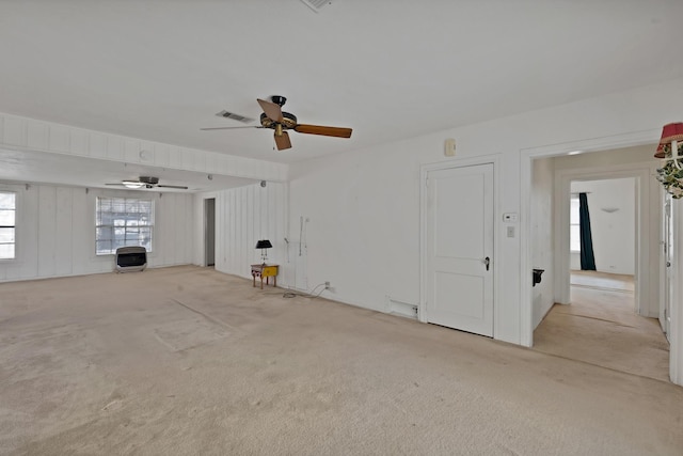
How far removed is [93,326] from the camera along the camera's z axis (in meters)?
3.96

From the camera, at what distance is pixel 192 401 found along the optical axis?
7.46ft

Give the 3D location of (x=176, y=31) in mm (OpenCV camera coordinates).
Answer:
(-1030, -1226, 1883)

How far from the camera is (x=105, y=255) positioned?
8.39 meters

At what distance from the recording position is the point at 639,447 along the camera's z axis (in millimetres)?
1799

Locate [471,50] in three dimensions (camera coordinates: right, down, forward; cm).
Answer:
(90, -123, 210)

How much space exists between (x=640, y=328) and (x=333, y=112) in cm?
473

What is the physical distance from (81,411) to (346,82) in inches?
126

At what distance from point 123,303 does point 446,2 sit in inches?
238

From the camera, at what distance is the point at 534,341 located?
3475 mm

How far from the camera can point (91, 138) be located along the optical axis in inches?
151

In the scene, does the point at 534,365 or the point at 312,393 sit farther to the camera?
the point at 534,365

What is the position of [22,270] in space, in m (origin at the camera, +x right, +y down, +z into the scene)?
(-7.54, 1.01, 7.14)

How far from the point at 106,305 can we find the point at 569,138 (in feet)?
22.4

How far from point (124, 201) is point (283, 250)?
5.72 meters

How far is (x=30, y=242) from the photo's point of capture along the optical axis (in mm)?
7215

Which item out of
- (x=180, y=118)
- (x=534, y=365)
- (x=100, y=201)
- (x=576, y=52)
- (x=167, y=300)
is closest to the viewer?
(x=576, y=52)

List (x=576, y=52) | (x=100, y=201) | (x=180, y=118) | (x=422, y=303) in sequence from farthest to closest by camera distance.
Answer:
1. (x=100, y=201)
2. (x=422, y=303)
3. (x=180, y=118)
4. (x=576, y=52)

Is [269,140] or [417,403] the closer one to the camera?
[417,403]

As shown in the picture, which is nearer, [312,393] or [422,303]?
[312,393]

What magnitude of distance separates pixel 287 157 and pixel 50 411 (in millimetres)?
4325

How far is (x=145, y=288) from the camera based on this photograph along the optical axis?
20.6 ft

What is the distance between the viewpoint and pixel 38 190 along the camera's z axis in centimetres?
735
